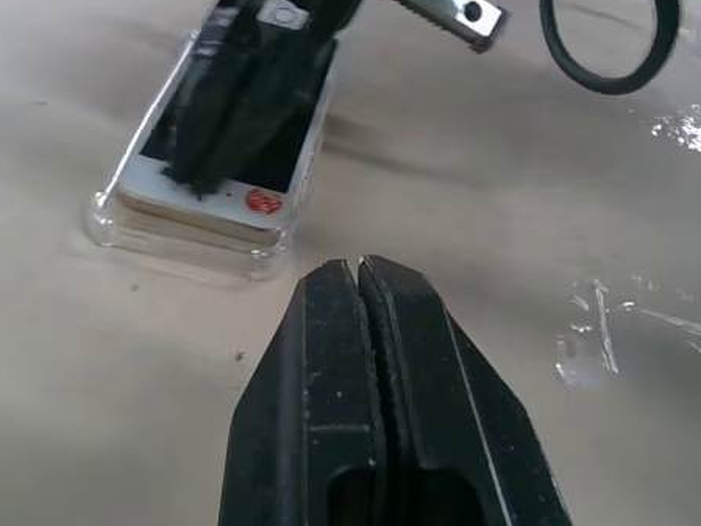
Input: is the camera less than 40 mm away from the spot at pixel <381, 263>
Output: no
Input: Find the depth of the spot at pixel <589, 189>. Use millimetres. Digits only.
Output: 245
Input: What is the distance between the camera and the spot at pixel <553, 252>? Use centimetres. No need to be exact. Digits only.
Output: 22
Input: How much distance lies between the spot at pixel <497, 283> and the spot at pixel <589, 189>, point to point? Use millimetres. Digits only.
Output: 72
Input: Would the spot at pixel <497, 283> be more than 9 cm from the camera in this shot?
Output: yes
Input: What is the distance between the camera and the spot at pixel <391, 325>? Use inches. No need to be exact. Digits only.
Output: 3
